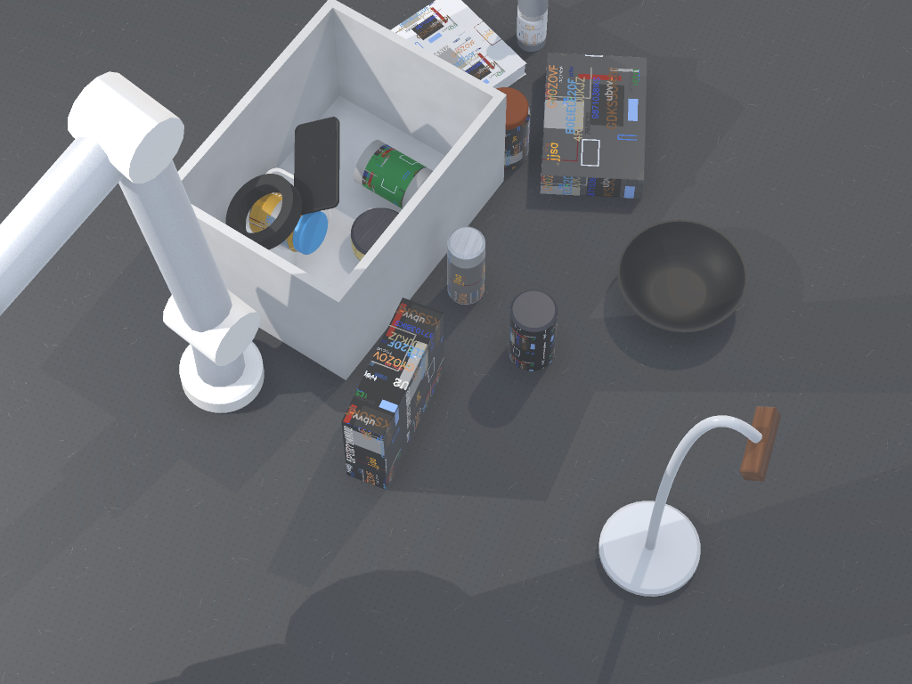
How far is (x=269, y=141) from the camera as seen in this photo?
3.278 metres

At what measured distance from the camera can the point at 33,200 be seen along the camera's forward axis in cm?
255.2

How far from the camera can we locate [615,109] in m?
3.349

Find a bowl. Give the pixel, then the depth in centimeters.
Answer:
(682, 275), 326.7 centimeters

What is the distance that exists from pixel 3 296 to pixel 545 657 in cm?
88.7

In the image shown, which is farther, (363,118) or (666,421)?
(363,118)

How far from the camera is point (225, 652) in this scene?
2996 mm

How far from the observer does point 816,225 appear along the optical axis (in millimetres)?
3312

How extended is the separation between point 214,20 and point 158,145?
992mm

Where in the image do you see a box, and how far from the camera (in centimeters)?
(594, 126), 333.4 centimeters

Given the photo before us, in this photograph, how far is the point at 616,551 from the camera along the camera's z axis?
304.5 cm

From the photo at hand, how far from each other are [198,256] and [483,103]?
55.9 centimetres

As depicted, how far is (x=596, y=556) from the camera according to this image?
3.062 meters

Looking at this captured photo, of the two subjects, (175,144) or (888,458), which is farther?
(888,458)

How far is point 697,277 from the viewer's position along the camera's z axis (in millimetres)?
3265

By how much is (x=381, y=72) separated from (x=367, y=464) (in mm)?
599

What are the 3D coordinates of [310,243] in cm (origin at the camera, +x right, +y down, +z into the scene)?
(-20.4, -13.8, 319.6)

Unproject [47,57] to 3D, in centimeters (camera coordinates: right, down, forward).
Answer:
(-62.0, -43.2, 345.6)

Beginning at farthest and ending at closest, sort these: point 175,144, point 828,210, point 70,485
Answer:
1. point 828,210
2. point 70,485
3. point 175,144
